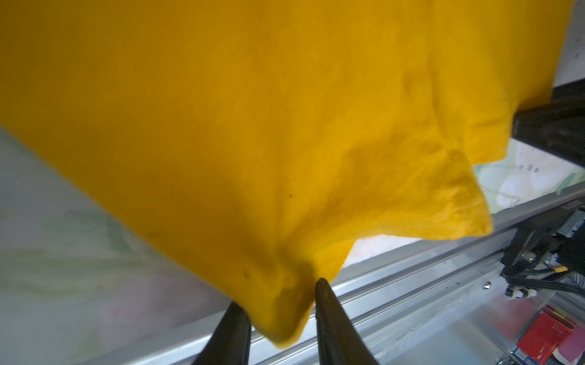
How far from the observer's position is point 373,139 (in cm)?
8.1

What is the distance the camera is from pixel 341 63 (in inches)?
2.67

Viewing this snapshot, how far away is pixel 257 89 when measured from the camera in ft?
0.203

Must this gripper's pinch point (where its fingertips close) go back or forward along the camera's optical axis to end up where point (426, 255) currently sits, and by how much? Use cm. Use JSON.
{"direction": "forward", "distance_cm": 6.0}

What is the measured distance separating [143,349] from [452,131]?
0.160 metres

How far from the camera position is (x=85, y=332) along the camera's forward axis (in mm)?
73

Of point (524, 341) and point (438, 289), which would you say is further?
point (524, 341)

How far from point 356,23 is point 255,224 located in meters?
0.071

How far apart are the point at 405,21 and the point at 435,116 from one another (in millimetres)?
37

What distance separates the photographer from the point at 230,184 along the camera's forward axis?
0.222ft

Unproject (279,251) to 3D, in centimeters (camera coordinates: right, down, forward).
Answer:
(-0.2, 2.8, 8.2)

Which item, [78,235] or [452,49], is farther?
[452,49]

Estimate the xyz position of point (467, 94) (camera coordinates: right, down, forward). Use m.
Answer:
(0.082, -0.034, 0.092)

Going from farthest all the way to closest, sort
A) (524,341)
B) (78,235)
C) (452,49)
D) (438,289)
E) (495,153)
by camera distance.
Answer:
(524,341) > (438,289) > (495,153) > (452,49) > (78,235)

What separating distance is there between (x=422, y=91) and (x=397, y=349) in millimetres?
225

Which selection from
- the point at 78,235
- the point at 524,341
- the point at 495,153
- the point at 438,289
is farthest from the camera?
the point at 524,341

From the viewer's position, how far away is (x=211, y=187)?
0.066m

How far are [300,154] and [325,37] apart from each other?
0.035m

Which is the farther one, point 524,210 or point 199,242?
point 524,210

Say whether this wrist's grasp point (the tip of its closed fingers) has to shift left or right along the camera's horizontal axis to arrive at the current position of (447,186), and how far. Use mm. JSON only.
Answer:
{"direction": "right", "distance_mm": 66}

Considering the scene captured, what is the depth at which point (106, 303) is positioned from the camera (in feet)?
0.235

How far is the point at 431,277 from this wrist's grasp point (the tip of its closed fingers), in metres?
0.149

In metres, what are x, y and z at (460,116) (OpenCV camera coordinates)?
(0.080, -0.025, 0.094)

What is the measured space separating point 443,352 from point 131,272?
0.371 m

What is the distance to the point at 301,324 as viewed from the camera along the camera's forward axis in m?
0.094

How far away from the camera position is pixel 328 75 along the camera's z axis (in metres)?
0.067

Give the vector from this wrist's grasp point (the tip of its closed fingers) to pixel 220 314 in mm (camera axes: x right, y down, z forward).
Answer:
(-29, 9, 0)
